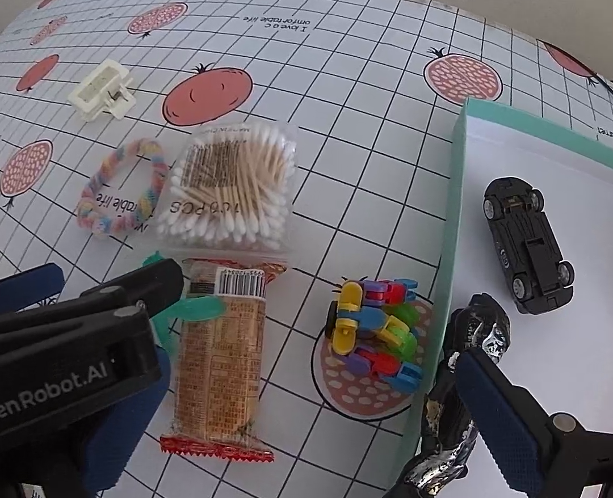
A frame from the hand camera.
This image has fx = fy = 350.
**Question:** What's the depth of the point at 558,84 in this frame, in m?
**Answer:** Roughly 0.227 meters from the viewpoint.

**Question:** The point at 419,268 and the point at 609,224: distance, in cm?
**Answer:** roughly 14.9 centimeters

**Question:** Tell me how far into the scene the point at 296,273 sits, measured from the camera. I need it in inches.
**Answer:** The point at 296,273 sits about 7.1 inches away.

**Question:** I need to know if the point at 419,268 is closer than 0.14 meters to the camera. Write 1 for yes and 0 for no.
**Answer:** 0

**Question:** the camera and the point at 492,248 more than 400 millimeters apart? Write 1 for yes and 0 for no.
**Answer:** 0

